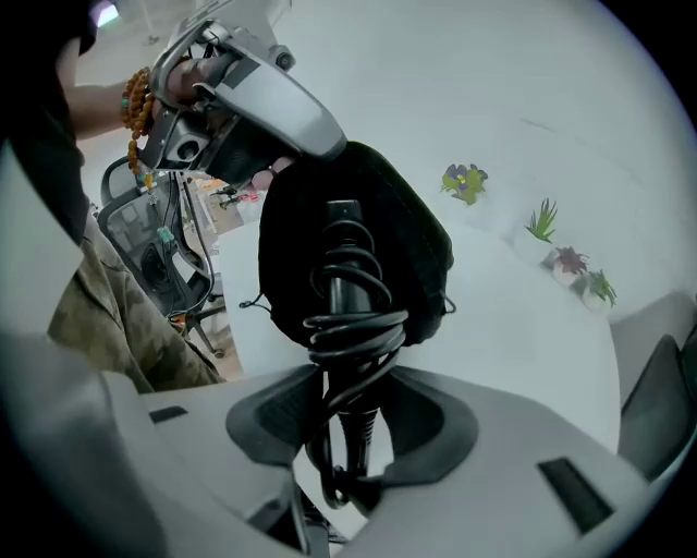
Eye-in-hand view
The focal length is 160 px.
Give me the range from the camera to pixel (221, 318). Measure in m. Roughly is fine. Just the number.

1.06

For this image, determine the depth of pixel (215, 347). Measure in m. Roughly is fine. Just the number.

0.90

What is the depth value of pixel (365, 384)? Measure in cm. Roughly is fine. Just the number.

8

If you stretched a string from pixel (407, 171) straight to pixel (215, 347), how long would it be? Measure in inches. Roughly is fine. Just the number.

58

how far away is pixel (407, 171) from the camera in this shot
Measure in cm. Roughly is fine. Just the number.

49

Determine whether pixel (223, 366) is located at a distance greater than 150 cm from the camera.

Nope.

